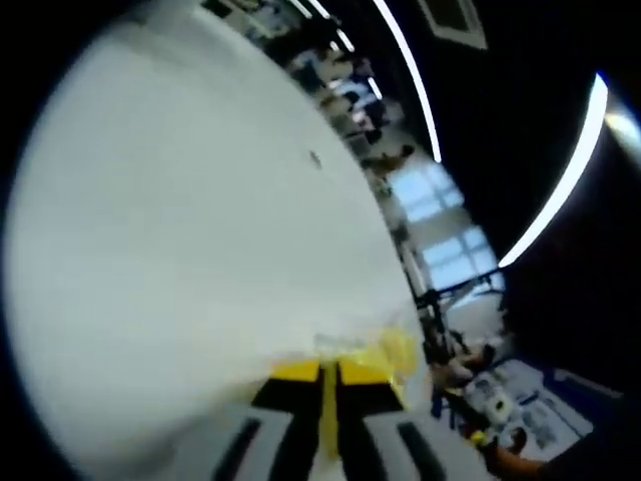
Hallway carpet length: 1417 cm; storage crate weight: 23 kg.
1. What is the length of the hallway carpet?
1417 cm
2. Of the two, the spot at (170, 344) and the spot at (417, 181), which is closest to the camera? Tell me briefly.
The spot at (170, 344), by the look of it.
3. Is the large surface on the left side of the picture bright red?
No, it's white.
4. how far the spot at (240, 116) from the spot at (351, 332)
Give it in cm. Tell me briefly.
roughly 30.6 cm
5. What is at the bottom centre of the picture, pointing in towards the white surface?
The gripper's fingers
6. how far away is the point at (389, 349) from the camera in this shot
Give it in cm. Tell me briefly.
Somewhere near 26.6 cm.
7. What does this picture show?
A blurry, tilted wide-angle view from a gripper with yellow-and-black fingers over a large white surface, with people, windows and strip lights in a room behind.
